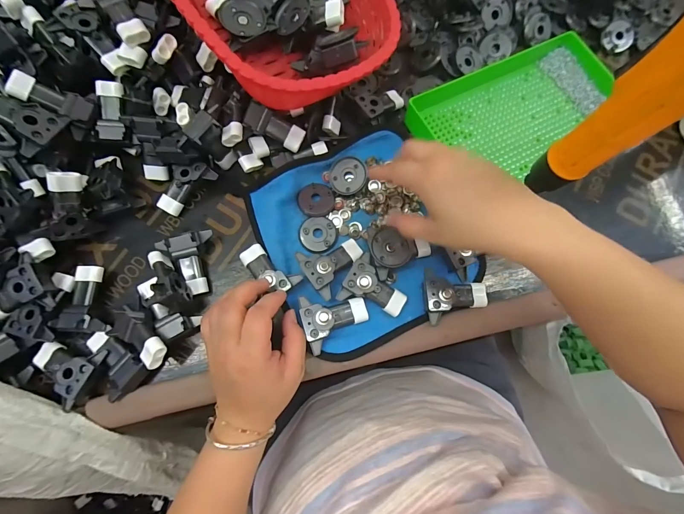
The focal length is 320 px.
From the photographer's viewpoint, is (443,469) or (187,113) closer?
(443,469)

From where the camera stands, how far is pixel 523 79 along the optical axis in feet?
1.321

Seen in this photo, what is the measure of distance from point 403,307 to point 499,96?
28.2 centimetres

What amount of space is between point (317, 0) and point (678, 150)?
467 millimetres

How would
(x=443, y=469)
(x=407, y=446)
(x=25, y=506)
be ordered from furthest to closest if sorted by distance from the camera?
(x=25, y=506) > (x=407, y=446) > (x=443, y=469)

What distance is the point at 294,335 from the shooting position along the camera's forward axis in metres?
0.292

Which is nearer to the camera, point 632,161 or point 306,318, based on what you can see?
point 306,318

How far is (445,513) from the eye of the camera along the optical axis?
8.89 inches

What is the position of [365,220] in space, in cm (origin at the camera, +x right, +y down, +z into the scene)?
(2.6, -4.0, 36.0)

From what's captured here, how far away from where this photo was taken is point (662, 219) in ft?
1.230

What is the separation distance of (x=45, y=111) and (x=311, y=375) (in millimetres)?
353

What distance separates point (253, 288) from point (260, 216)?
0.107 meters

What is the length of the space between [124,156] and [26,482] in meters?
0.330

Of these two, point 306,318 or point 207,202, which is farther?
point 207,202

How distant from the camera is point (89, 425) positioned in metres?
0.299

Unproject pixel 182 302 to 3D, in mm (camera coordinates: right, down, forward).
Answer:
(-156, 44, 317)

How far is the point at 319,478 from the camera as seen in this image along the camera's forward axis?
291mm

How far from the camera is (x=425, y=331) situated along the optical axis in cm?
32.9

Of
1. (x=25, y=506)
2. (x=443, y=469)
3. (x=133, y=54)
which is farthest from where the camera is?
(x=25, y=506)

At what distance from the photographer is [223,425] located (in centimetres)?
28.2

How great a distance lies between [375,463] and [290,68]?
1.264 ft

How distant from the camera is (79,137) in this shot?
1.108 feet

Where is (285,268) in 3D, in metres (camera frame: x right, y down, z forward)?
(-0.060, 0.012, 0.343)
